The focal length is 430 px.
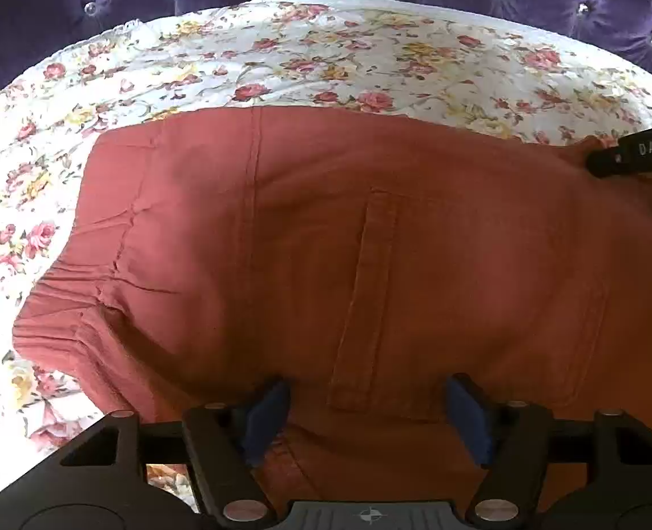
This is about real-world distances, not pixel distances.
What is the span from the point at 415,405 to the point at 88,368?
116 mm

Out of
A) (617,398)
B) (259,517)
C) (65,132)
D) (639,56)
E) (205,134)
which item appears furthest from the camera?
(639,56)

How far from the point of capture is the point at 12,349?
0.163 metres

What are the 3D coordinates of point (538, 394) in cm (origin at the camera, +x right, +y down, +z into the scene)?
(7.8, 4.8, 13.8)

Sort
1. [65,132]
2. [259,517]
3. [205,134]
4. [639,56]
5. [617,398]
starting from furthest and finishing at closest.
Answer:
[639,56]
[65,132]
[205,134]
[617,398]
[259,517]

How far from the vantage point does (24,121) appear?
278 mm

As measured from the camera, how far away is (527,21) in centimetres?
38.8

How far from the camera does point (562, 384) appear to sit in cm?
13.7

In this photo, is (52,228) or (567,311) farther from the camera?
(52,228)

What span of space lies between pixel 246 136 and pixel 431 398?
144 millimetres

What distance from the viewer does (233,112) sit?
0.208 meters

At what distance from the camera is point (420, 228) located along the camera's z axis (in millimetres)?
168

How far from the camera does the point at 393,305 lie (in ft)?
0.505

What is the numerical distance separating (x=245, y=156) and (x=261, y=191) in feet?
0.076

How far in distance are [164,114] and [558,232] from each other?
0.250 metres

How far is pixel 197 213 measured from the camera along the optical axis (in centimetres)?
17.2

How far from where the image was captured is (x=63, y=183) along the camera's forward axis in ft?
0.747

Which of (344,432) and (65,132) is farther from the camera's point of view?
(65,132)

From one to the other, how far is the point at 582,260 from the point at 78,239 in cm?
23.2

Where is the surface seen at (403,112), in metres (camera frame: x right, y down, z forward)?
(0.048, -0.099, 0.259)

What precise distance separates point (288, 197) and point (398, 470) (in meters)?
0.116

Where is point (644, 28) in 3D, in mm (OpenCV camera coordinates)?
(351, -282, 324)

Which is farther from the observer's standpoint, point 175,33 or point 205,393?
point 175,33
